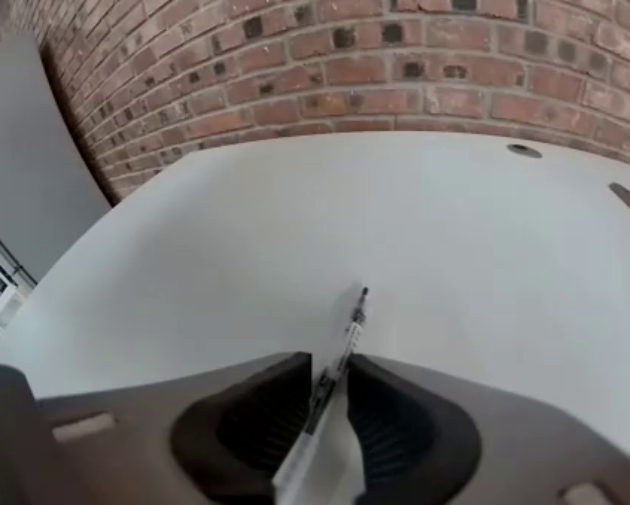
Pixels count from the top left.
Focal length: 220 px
> What's the camera's distance to pixel column 224, row 175? [mm]
The depth is 361 millimetres.
> What's the camera's distance to pixel column 134, row 367? [mm]
The depth is 141 millimetres.
> What's the camera's distance to pixel column 175, row 146? [mm]
The depth is 590 millimetres.
> What's the camera's distance to pixel column 417, row 119? [mm]
The depth is 355 millimetres.
> What's the camera's distance to pixel column 258, row 128? [mm]
The depth is 475 millimetres.
> What's the camera's distance to pixel column 438, row 329? [mm]
The depth is 123 millimetres.
> How much distance lies between pixel column 438, row 329 and pixel column 258, row 128, point to point? [mm]
About 528 millimetres apart.
